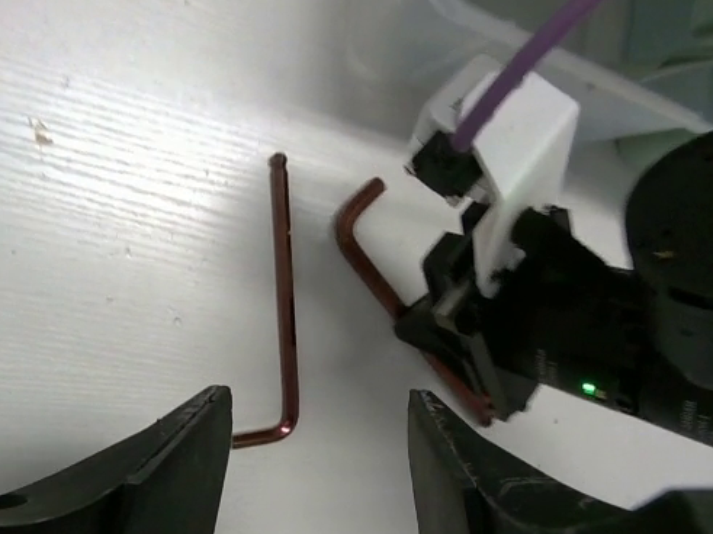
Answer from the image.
the reddish-brown hex key at pixel [350, 214] forward separation from the jaw tips along the tool axis (m):
0.182
left/right shift for the reddish-brown hex key at pixel [350, 214] (m; count right as positive):
+0.012
